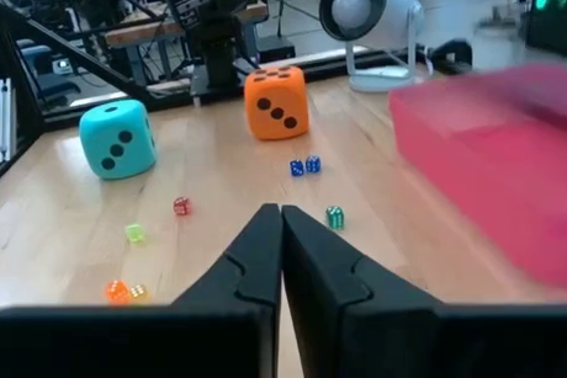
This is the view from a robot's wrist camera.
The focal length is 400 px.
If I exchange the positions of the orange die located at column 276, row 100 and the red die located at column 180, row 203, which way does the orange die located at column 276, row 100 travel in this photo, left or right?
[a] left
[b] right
a
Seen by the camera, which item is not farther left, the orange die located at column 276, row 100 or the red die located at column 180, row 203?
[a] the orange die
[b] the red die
a
